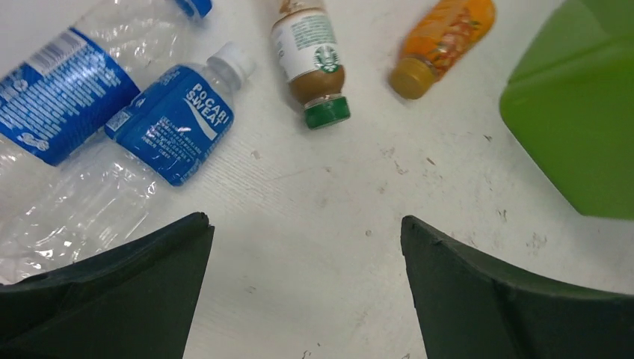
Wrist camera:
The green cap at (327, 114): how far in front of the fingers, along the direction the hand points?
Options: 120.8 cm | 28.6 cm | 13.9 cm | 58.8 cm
13.9 cm
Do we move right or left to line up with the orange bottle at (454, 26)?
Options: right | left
right
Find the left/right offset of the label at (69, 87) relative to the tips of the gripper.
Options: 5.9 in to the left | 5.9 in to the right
5.9 in to the left
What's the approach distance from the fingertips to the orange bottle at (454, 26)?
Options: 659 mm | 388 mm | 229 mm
229 mm
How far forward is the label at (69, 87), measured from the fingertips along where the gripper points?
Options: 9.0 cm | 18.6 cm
9.0 cm
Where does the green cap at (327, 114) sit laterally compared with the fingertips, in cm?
1.4 cm to the right
